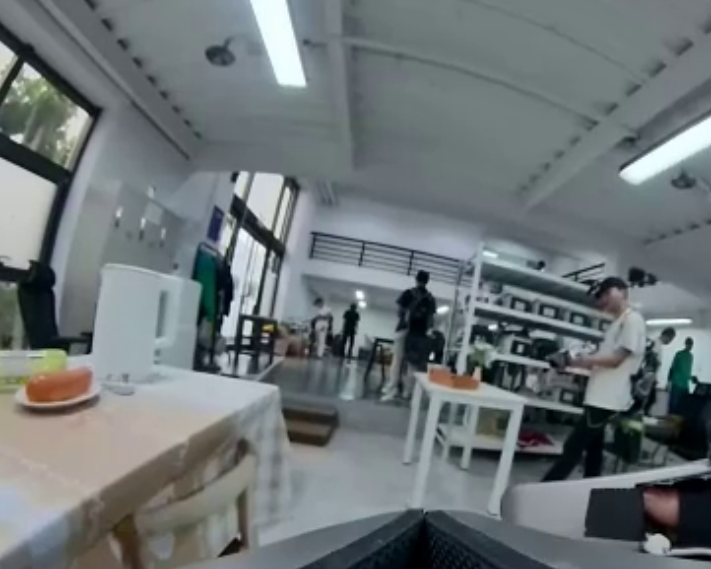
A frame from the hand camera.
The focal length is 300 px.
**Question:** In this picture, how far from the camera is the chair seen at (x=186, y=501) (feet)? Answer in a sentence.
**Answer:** That's 1.1ft.

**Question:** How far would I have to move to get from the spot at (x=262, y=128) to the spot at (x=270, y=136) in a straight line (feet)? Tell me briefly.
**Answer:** About 0.5ft.

